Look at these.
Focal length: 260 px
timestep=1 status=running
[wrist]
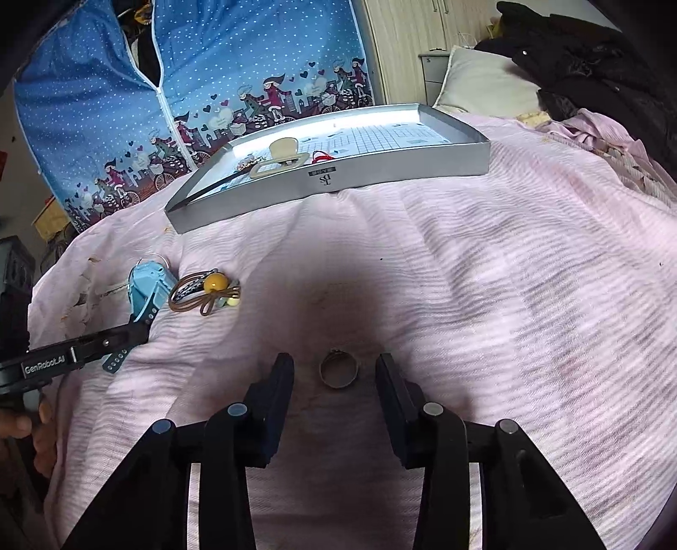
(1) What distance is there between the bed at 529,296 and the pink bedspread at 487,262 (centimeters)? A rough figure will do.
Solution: 3 cm
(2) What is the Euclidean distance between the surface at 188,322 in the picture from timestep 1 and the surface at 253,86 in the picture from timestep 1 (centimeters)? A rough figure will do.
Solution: 92 cm
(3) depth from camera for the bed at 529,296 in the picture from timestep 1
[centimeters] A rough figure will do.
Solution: 11 cm
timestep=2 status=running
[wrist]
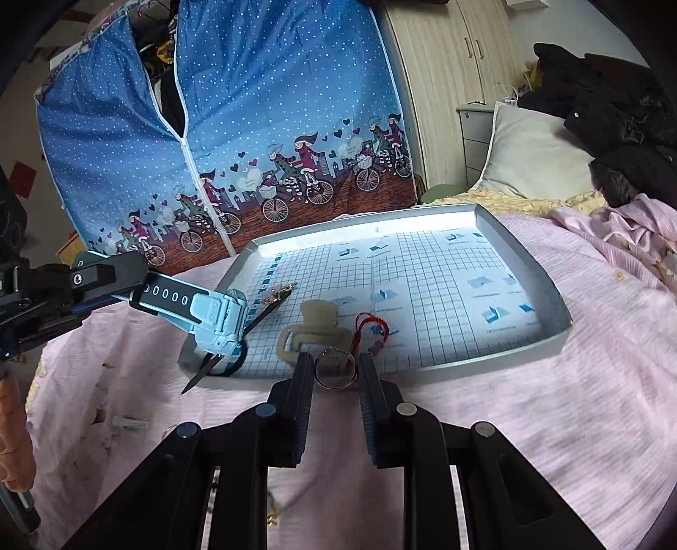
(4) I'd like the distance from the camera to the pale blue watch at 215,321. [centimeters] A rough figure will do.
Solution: 16 cm
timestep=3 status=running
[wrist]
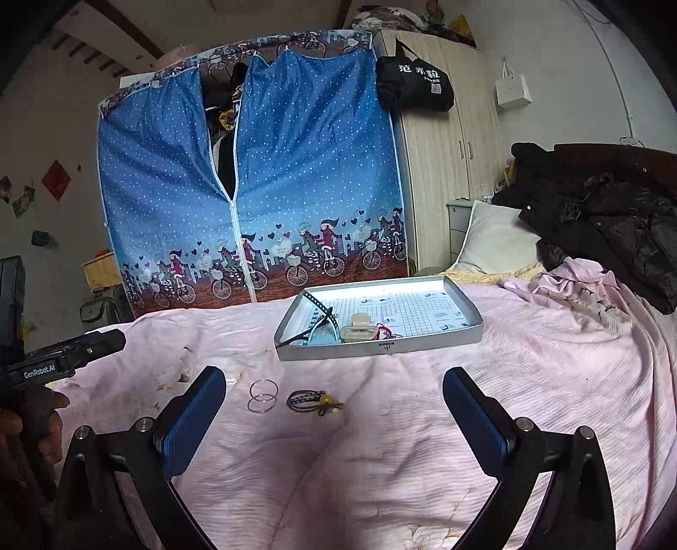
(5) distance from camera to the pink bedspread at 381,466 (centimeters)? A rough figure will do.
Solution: 22 cm
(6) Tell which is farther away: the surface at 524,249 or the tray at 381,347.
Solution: the surface at 524,249
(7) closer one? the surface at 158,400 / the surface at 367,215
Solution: the surface at 158,400
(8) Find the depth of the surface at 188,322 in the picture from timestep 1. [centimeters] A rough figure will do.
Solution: 17 cm
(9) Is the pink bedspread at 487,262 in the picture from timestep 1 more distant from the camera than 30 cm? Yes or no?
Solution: no
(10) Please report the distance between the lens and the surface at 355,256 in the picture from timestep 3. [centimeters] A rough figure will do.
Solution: 119 cm
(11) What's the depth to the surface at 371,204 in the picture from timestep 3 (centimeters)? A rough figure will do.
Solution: 112 cm
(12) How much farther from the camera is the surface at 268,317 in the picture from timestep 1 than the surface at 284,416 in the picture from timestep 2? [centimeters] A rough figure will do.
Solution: 6 cm
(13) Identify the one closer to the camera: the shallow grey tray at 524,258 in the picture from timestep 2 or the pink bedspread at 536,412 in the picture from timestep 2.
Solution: the pink bedspread
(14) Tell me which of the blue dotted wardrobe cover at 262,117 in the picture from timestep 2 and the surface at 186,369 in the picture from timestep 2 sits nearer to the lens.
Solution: the surface at 186,369 in the picture from timestep 2
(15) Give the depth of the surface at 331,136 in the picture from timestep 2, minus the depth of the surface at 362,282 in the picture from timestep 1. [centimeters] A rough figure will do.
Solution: 61 cm
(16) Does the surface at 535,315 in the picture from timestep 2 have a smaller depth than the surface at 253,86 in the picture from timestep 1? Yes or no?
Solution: yes
